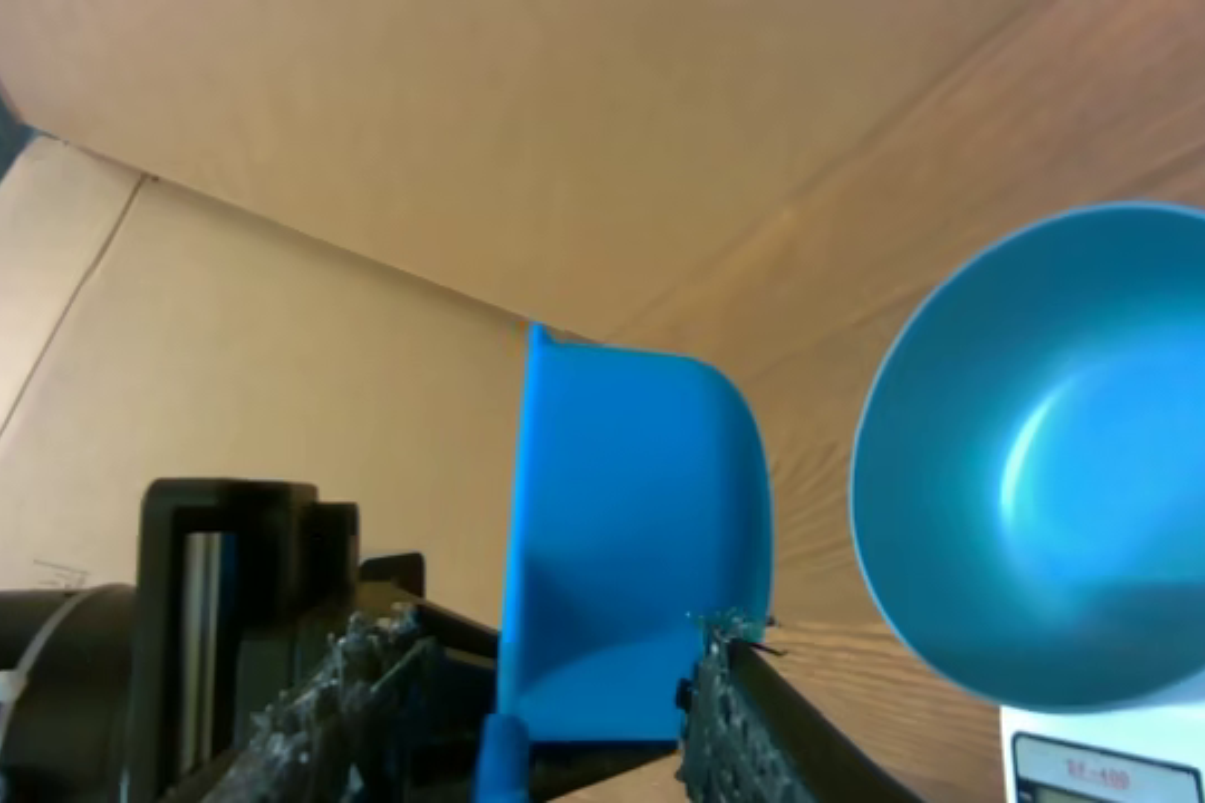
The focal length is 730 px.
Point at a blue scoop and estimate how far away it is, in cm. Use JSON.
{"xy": [621, 536], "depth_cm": 12.7}
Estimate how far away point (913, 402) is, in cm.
31.5
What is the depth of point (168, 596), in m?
0.123
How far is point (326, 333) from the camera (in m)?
0.911
